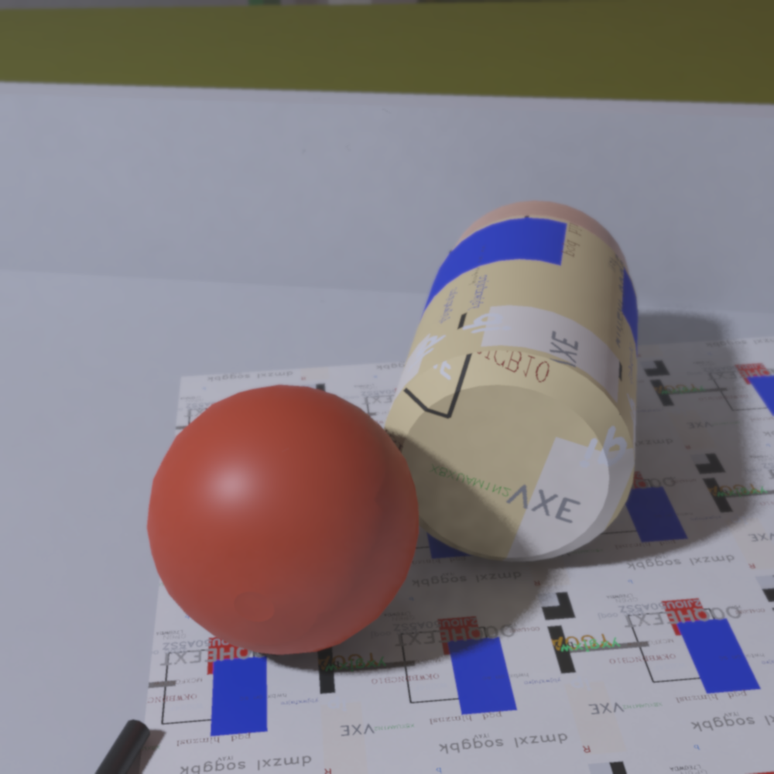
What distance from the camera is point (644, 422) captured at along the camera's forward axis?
0.387 meters

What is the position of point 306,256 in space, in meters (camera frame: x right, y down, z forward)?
(-0.030, -0.049, 0.470)

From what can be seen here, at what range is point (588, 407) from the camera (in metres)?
0.298

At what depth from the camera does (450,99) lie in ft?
1.440

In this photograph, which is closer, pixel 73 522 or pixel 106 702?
pixel 106 702

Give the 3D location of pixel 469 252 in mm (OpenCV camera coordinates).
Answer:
(24, -39, 360)

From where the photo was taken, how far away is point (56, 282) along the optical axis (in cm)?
48.6

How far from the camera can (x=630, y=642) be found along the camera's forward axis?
303 millimetres

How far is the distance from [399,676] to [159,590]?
0.070 meters

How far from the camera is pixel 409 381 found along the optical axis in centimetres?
31.0

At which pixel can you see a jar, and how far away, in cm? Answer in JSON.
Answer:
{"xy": [522, 386], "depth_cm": 29.6}

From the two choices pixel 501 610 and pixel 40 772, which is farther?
pixel 501 610

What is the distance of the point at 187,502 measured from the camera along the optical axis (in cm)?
27.2

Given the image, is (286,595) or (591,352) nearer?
(286,595)

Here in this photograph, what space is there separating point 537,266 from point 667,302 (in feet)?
0.426

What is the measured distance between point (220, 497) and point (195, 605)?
29 millimetres

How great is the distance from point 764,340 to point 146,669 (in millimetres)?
244

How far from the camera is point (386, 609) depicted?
316 mm
